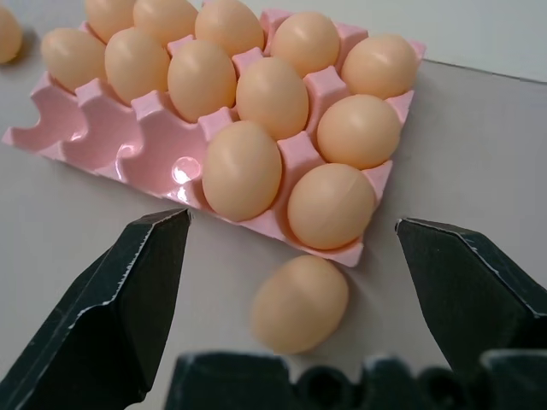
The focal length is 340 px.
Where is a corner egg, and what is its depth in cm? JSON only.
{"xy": [299, 302], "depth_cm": 14.7}
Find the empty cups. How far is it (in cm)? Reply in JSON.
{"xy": [103, 137], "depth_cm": 21.6}
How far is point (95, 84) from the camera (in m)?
0.21
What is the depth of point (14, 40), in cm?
27.0
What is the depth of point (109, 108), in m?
0.21
